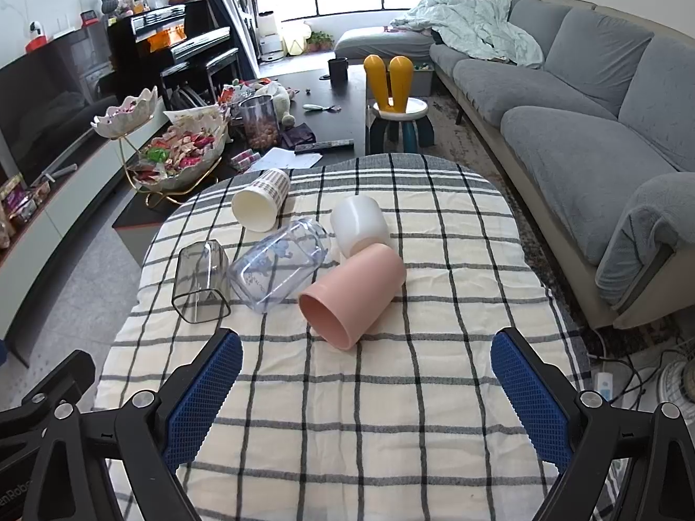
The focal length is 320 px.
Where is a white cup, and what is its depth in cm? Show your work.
Position in the image: (361, 222)
Edge pixels: (333, 231), (384, 218)
Size in pixels = √((384 − 333)² + (231 − 218)²) = 53 px
Real size ≈ 6.4 cm
Distance from the camera = focal length × real size / size in pixels = 320 × 6.4 / 53 = 38.6 cm
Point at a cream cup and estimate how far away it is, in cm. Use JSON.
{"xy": [259, 201], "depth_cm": 43.6}
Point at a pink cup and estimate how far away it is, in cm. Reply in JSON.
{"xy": [353, 295], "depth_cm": 30.1}
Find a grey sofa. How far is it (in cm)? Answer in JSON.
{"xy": [598, 91], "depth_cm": 110.2}
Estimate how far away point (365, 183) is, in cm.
53.7
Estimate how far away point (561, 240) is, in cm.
77.0
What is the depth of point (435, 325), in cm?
33.9
